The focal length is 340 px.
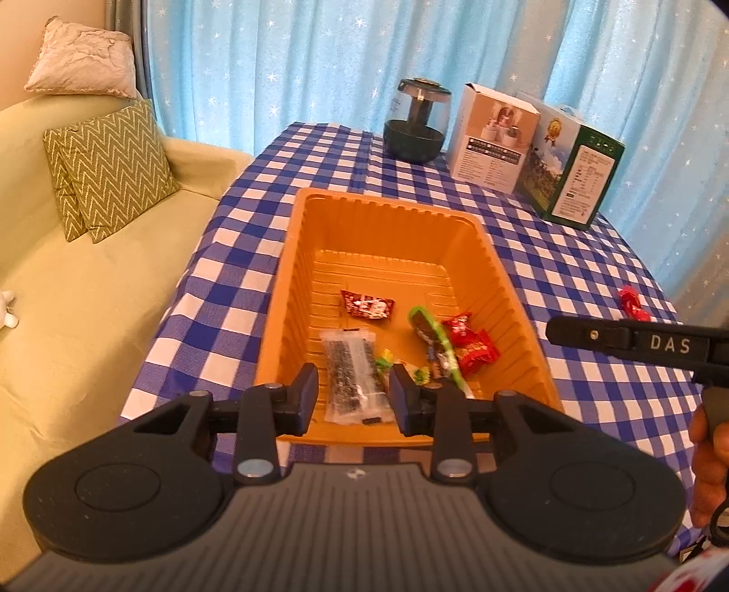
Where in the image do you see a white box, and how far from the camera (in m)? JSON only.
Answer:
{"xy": [491, 136], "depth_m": 0.557}

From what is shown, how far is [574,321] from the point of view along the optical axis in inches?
6.95

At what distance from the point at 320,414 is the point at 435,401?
172 millimetres

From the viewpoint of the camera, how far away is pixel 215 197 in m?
1.066

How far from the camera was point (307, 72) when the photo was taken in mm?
861

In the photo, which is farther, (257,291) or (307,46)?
(307,46)

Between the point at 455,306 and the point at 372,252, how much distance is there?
11.4 cm

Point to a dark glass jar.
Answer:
(416, 121)

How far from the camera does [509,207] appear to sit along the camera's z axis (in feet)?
1.880

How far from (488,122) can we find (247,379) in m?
0.577

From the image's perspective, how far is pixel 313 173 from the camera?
0.532 meters

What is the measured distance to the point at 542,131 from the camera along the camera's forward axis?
550 millimetres

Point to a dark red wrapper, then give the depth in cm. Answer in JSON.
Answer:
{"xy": [368, 306], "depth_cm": 31.8}

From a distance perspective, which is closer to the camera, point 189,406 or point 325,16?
point 189,406

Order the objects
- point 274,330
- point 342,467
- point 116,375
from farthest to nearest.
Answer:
1. point 116,375
2. point 274,330
3. point 342,467

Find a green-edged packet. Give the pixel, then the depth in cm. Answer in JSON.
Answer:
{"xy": [433, 337], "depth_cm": 28.6}

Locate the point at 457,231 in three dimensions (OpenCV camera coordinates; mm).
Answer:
(120, -67, 387)

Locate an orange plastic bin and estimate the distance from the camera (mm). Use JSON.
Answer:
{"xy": [291, 283], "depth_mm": 260}

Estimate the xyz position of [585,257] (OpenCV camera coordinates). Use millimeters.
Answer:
(402, -52, 495)

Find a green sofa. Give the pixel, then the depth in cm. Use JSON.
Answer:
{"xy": [81, 319], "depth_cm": 62.1}

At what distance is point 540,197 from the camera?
0.575m

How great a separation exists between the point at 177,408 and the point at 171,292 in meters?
0.785

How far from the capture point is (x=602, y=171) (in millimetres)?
487
